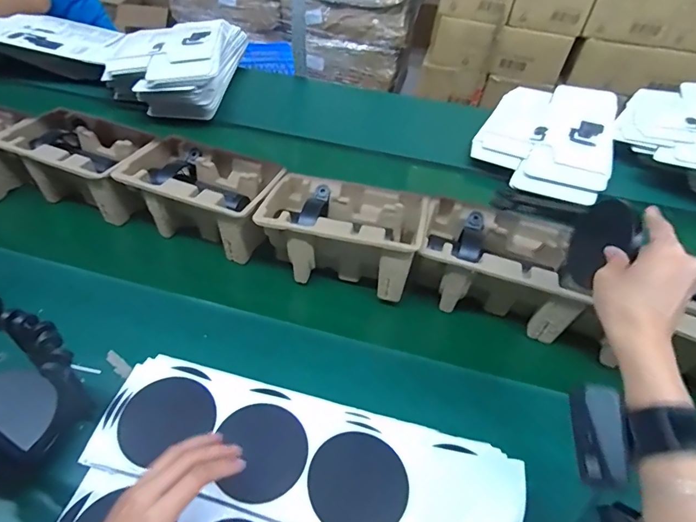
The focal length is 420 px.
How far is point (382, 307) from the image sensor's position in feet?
2.103

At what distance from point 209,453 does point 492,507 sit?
0.825ft

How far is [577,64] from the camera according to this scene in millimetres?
1615

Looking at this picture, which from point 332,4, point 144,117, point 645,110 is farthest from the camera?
point 332,4

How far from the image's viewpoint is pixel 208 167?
2.167 ft

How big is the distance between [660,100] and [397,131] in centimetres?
76.3

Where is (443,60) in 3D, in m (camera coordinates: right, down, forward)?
(0.381, -0.806, 1.711)

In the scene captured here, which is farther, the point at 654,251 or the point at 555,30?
the point at 555,30

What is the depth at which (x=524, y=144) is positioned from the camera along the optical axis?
37.10 inches

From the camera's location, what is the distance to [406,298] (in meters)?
0.643

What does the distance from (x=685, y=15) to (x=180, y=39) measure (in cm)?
162.6

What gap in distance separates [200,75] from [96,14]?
3.013 feet

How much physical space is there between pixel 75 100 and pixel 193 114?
310mm

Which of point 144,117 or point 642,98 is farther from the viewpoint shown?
point 642,98

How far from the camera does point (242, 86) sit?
114.0 cm

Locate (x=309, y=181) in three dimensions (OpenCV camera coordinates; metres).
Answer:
(-0.060, -0.122, 0.641)

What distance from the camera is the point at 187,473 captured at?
0.324 meters

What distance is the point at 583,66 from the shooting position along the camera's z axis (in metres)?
1.613

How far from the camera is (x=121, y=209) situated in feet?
2.203

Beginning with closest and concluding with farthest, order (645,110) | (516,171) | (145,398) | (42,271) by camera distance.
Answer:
1. (145,398)
2. (42,271)
3. (516,171)
4. (645,110)

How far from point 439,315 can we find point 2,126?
784 millimetres

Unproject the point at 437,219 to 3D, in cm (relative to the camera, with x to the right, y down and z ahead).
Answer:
(13.5, -6.3, 64.8)

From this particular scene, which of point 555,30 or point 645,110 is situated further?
point 555,30
